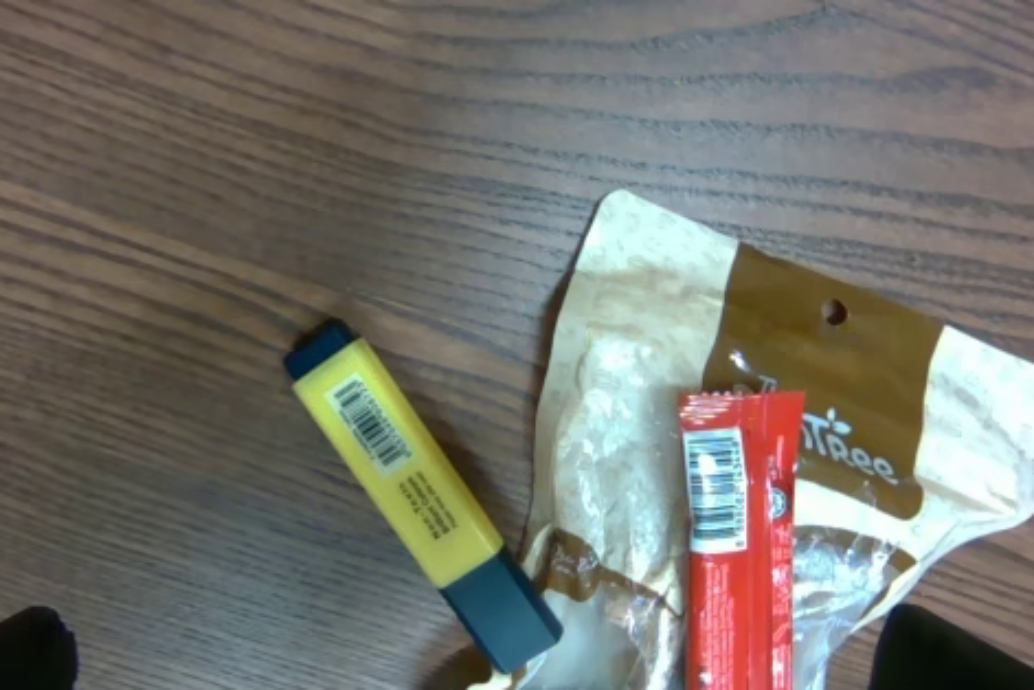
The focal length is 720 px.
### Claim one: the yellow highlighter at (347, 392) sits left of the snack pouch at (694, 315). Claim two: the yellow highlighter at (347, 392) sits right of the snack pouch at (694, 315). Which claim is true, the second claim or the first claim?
the first claim

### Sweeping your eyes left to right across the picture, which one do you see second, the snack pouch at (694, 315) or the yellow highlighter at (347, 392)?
the snack pouch

